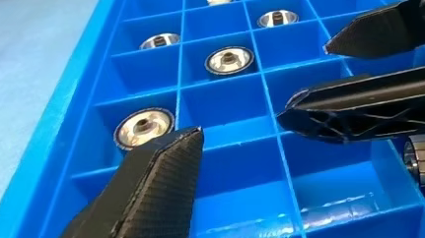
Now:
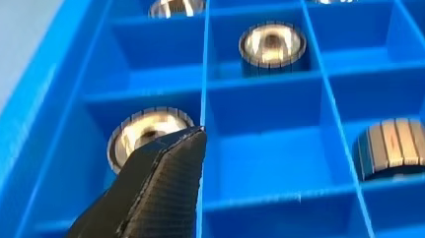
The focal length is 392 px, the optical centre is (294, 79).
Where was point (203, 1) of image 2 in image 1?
[179, 36]
